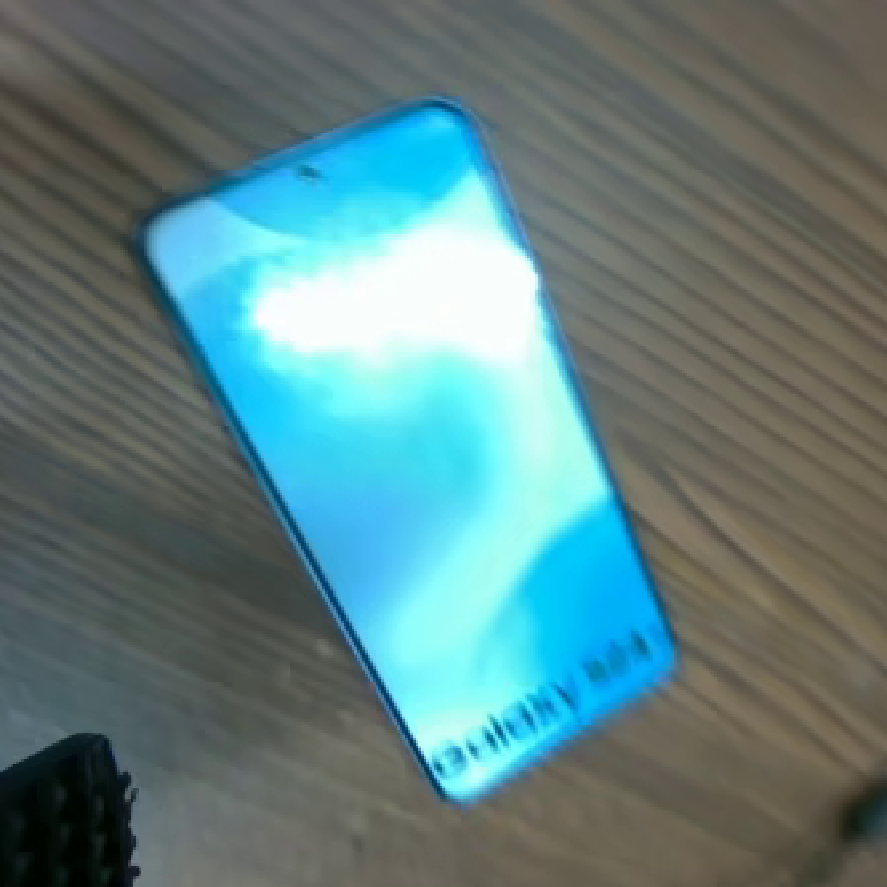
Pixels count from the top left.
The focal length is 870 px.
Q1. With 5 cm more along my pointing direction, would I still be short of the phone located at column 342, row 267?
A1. Yes

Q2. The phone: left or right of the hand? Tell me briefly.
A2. Easy: left.

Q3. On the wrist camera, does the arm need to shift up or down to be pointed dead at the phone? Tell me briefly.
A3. Direction: up.

